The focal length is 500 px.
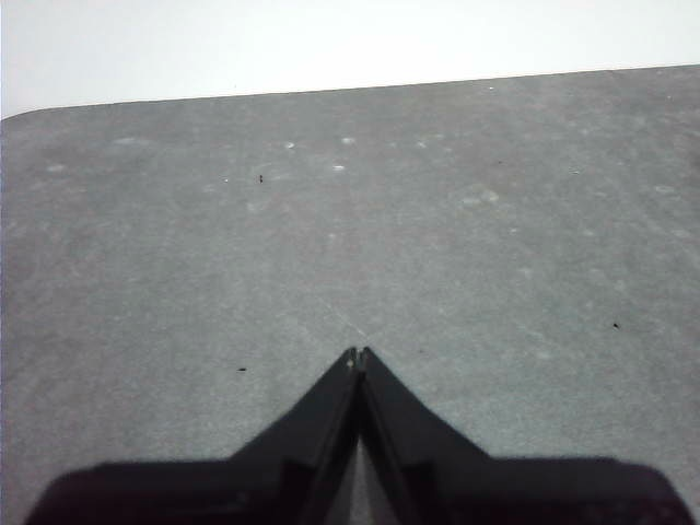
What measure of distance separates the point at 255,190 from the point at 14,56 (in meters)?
0.42

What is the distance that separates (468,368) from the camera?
0.892 ft

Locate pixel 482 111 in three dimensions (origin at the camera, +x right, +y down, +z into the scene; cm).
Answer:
(15.5, -19.0, 62.1)

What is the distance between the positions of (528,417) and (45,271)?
33.5 centimetres

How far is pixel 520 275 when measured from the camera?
13.39 inches

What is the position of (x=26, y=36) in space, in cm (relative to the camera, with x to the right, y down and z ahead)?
(-41.0, -28.1, 61.3)

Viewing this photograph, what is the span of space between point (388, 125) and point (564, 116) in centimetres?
21.0

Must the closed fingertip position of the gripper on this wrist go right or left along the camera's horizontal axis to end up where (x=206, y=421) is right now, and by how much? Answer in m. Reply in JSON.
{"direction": "left", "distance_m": 0.076}

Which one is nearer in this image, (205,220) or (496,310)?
(496,310)

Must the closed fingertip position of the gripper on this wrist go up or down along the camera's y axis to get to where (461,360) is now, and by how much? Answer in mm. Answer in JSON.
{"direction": "down", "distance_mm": 27}

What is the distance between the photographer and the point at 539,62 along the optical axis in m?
0.74

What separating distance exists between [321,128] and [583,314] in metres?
0.39

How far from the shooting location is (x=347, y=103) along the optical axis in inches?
26.04

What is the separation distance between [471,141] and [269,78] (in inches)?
12.52

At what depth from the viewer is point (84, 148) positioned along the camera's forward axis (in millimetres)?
553

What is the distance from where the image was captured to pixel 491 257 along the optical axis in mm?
359

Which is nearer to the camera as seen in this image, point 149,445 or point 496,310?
point 149,445

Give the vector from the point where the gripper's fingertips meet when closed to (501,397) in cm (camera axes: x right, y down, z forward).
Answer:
(7.3, 4.2, 12.2)

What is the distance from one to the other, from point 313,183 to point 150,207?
14.6 centimetres

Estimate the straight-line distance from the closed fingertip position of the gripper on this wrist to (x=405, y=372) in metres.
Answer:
0.14

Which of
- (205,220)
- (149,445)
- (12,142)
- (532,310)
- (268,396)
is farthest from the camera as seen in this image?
(12,142)

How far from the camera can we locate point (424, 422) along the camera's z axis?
0.296ft

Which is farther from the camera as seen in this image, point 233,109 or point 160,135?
point 233,109

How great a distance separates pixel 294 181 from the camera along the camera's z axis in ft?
1.55

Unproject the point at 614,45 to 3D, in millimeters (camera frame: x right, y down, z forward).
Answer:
(381, -326, 744)

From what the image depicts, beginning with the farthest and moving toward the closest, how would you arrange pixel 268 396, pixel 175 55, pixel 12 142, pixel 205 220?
pixel 175 55 > pixel 12 142 > pixel 205 220 > pixel 268 396

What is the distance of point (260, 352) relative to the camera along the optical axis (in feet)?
0.94
